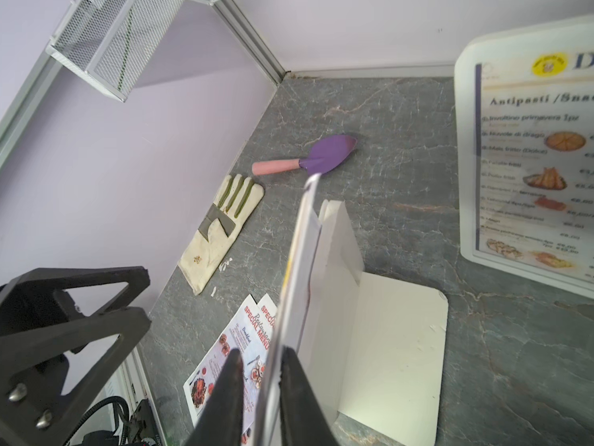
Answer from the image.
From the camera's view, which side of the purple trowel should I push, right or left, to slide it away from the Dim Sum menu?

right

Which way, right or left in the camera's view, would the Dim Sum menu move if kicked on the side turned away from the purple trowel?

left

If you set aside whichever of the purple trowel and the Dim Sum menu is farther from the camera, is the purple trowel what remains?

no

